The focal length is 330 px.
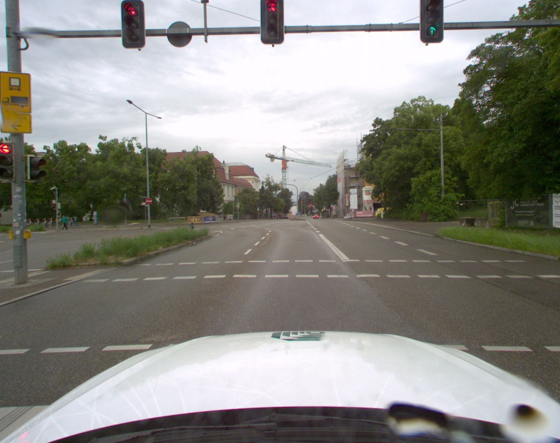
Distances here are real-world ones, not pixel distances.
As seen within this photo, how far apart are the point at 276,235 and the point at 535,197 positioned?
14.5 m

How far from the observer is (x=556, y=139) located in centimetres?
1486

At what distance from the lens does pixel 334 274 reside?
25.0 feet

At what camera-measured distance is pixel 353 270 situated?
8003 millimetres

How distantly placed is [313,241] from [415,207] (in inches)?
963

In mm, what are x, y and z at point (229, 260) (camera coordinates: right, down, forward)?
(-1508, 1159, 10086)

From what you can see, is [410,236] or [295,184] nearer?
[410,236]

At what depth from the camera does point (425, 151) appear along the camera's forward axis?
38431mm

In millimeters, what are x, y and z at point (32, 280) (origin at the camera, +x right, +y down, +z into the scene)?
(-5984, 1388, 8336)

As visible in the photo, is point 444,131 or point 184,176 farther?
point 184,176

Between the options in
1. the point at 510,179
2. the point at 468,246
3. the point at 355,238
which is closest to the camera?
the point at 468,246

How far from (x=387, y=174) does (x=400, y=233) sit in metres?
19.3

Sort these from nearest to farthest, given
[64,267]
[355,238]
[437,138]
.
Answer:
[64,267] → [355,238] → [437,138]

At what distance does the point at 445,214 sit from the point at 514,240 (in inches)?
873

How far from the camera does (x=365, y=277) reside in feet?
23.6

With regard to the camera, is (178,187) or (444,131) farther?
(178,187)

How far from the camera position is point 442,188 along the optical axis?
32.9 m

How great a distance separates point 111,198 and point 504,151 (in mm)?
49916

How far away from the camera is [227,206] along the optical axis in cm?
6963

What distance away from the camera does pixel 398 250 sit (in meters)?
12.1

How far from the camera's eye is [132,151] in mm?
51794

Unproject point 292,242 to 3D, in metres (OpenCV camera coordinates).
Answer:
(0.61, 0.94, 15.18)

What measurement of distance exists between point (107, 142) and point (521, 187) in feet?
203
